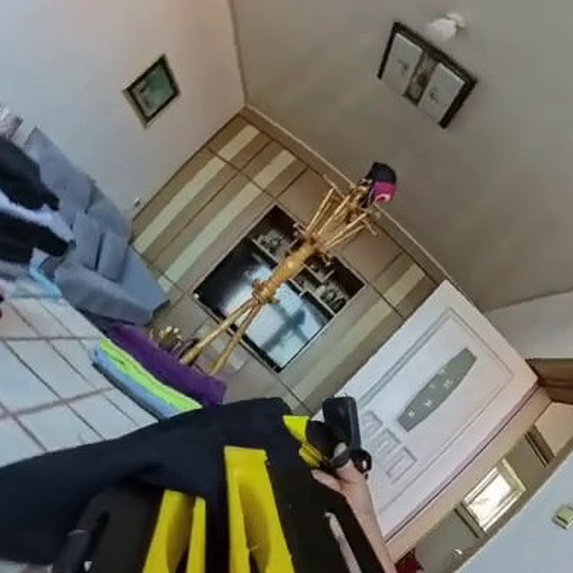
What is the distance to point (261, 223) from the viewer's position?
214.40 inches

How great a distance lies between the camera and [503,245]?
399.7cm

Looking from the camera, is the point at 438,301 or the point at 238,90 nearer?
the point at 438,301

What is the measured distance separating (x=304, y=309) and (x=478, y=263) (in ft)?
7.14

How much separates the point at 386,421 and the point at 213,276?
302.8 centimetres

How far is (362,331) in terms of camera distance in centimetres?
518.8

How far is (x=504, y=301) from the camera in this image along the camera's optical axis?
471.0cm

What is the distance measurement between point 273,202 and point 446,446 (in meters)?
3.58

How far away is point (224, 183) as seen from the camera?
17.811 ft

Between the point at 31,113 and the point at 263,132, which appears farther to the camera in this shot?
the point at 263,132

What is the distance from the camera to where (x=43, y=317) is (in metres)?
1.21

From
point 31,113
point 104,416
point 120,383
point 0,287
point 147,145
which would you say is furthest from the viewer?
point 147,145

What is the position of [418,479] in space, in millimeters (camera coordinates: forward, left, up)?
(2915, -1085, -1398)

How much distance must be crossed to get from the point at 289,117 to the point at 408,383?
357.1 centimetres

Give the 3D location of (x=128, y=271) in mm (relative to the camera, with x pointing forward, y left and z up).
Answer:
(4667, 1796, 244)

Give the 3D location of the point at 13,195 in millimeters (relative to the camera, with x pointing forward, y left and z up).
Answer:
(682, 482, 211)

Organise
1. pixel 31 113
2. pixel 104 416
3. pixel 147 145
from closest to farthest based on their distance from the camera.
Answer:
pixel 104 416 < pixel 31 113 < pixel 147 145

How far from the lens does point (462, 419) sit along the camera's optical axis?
9.880 feet

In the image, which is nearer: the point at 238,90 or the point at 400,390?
the point at 400,390

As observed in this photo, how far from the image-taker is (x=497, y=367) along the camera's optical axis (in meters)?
3.09

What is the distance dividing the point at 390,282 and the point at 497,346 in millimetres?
2278

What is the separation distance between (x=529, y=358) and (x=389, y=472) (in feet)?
5.29

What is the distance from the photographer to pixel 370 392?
3.14 metres
